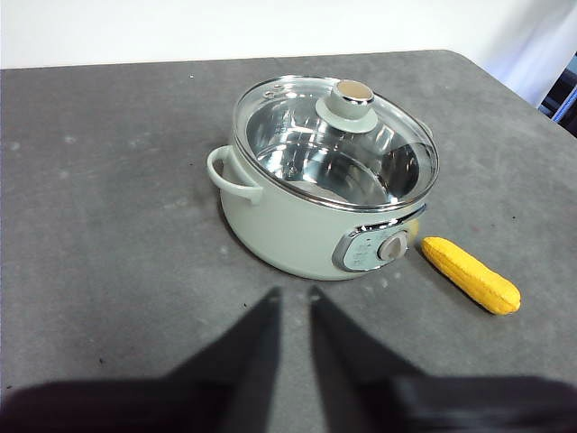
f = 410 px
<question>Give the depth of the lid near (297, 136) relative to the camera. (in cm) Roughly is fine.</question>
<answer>Approximately 54 cm</answer>
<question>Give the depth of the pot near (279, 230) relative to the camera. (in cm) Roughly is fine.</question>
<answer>Approximately 42 cm</answer>
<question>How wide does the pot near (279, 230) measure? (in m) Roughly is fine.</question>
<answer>Approximately 0.22 m</answer>
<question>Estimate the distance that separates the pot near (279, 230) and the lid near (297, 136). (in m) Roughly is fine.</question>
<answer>Approximately 0.17 m</answer>
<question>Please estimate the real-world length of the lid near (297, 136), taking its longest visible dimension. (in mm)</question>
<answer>Approximately 238 mm</answer>
